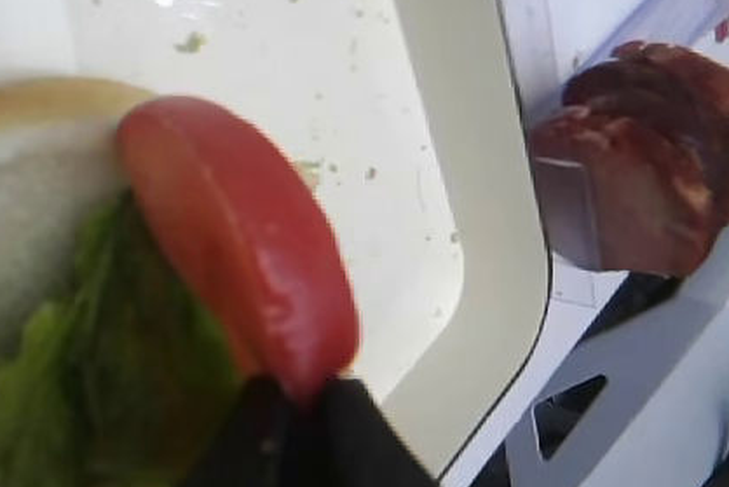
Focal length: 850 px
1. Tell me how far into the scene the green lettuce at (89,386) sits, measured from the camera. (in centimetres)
13.3 centimetres.
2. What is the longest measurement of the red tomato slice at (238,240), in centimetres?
4.9 centimetres.
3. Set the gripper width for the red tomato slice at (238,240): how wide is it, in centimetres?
2.3 centimetres.
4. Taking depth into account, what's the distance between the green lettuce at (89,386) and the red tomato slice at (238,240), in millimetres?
39 millimetres.
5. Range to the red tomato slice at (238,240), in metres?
0.112 metres.
